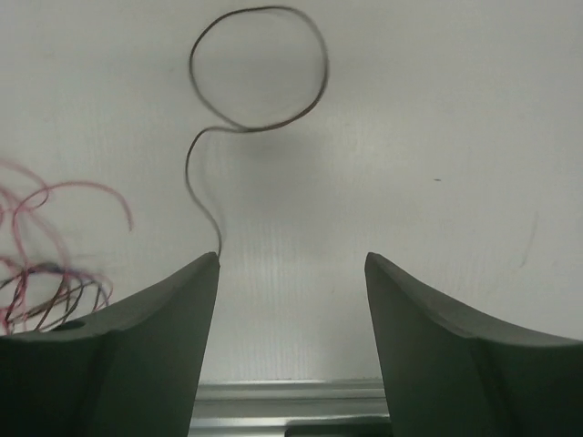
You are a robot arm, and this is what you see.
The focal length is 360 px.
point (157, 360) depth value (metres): 0.09
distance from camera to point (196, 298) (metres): 0.12
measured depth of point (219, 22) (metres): 0.25
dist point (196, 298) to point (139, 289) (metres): 0.21
